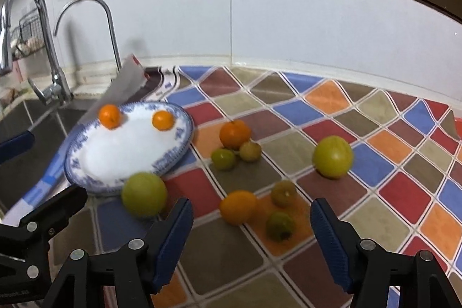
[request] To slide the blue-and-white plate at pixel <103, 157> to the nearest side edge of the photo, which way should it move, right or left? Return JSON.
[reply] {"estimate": "left"}
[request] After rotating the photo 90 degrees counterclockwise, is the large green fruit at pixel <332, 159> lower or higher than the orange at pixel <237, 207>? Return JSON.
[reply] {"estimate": "higher"}
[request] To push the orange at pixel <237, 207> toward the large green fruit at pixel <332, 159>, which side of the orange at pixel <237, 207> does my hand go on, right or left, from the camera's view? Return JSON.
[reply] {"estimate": "left"}
